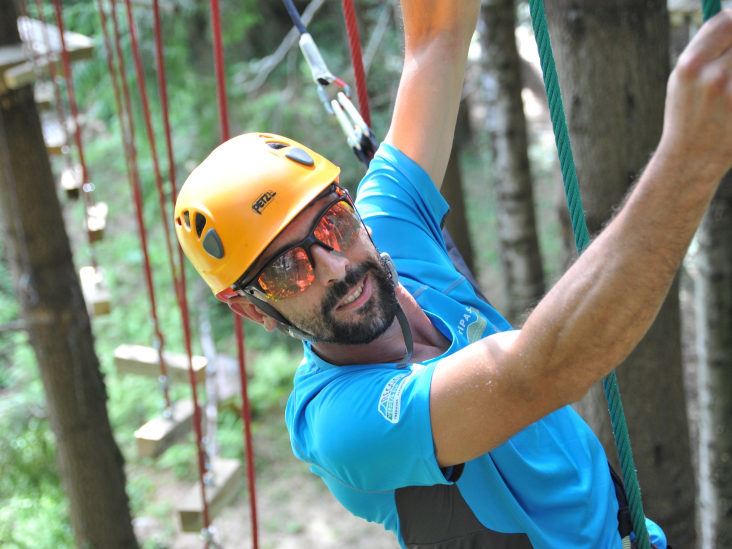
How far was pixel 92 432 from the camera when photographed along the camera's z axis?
14.6ft

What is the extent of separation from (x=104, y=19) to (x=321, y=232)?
9.24ft

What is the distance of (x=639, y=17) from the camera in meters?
1.87

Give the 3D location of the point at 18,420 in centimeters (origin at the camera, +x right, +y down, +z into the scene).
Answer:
(-260, 110, 491)

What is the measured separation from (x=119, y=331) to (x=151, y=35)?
4.61m

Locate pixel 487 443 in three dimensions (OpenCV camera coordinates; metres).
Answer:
(0.21, 0.29, 1.16)

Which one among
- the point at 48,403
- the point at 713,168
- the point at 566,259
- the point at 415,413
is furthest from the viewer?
the point at 48,403

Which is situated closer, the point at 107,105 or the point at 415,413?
the point at 415,413

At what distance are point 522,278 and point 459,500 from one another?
406 cm

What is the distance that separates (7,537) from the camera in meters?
4.97

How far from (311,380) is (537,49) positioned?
0.84 m

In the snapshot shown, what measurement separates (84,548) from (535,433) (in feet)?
14.3

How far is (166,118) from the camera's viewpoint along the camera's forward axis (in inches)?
102

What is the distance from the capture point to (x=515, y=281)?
17.6 ft

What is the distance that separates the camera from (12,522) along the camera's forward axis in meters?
6.07

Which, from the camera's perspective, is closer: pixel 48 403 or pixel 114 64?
pixel 48 403

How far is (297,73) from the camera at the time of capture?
25.6 ft

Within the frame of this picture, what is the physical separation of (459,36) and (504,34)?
3259 millimetres

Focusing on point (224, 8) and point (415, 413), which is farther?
point (224, 8)

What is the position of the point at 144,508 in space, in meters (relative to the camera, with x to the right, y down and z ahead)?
(-2.42, 2.56, 7.22)

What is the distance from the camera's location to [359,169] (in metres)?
6.96

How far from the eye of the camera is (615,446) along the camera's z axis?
7.61 feet

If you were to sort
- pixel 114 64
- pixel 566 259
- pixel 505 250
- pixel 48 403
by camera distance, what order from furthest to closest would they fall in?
pixel 114 64 → pixel 505 250 → pixel 48 403 → pixel 566 259
